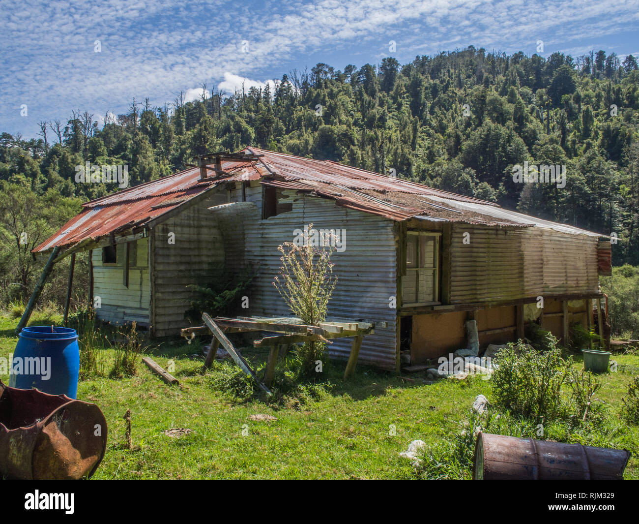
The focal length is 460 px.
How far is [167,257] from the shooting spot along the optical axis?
12.1 metres

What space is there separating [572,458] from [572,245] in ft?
46.7

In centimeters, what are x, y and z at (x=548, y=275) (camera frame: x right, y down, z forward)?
(739, 44, 1494)

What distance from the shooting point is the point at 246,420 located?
6488 mm

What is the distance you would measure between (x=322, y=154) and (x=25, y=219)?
200 feet

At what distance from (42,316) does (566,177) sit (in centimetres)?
7102

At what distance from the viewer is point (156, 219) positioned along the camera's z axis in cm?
1123

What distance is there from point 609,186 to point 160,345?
231 ft

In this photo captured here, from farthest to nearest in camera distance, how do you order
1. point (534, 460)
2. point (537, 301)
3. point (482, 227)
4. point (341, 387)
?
point (537, 301) → point (482, 227) → point (341, 387) → point (534, 460)

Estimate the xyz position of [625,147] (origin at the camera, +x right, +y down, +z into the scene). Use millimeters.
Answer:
(52033, -19444, 78500)

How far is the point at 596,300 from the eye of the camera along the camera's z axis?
19.7 metres

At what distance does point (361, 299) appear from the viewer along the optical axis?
10305mm

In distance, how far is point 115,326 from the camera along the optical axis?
45.2 ft

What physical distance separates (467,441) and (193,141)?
79232mm

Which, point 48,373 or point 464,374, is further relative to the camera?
point 464,374

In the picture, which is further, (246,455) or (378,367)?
(378,367)

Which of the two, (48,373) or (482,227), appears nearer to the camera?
(48,373)

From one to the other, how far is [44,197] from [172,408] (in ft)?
99.5

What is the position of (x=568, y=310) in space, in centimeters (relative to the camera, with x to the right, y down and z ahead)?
(937, 181, 1738)

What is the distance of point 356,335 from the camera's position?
8.54 m

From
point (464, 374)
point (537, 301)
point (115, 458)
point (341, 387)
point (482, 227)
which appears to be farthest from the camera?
point (537, 301)

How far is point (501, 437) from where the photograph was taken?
4188 mm

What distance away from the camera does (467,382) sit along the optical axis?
9.42 m
